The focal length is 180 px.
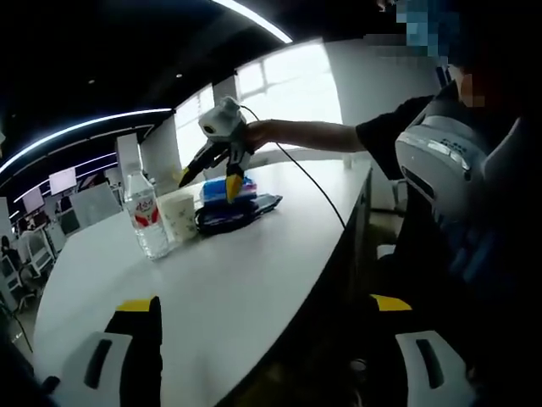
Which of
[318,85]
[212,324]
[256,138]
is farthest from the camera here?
[318,85]

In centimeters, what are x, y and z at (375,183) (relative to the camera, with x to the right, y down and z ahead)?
(143.5, -42.7, 208.7)

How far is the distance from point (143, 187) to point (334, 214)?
1.220 feet

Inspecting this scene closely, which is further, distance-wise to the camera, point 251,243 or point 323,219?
point 323,219

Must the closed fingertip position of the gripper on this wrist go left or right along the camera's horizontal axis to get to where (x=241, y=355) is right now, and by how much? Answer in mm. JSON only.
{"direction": "left", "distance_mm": 19}

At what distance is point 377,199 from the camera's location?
7.052ft

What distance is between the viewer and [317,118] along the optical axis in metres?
2.245

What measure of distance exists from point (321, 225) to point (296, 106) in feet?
8.554

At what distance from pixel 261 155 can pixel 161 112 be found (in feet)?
11.669

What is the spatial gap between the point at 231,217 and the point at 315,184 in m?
0.393

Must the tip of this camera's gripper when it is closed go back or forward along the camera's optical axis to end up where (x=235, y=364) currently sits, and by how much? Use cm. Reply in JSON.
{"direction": "back", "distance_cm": 2.0}

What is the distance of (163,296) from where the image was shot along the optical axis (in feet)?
0.610

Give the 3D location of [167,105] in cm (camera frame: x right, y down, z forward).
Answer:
(-268.0, -289.2, 352.5)

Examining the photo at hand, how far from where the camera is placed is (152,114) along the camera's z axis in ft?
12.316

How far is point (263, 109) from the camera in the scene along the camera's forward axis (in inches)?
103.13

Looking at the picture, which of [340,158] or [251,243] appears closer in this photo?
[251,243]

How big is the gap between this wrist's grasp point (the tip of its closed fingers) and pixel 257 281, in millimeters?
86

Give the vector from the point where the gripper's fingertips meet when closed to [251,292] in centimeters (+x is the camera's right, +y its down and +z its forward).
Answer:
(-1.6, 3.5, 6.4)

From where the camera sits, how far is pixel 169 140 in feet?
13.596

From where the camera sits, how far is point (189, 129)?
3.734 meters

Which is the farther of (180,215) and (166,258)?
(180,215)

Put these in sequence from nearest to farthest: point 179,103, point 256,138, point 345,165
point 256,138, point 345,165, point 179,103

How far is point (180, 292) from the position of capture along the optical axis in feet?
0.639

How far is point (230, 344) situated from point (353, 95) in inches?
103.64

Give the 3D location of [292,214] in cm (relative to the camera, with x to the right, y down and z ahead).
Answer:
(5.3, -0.1, 39.9)

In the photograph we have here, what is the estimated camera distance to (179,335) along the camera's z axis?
131mm

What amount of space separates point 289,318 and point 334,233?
0.181 m
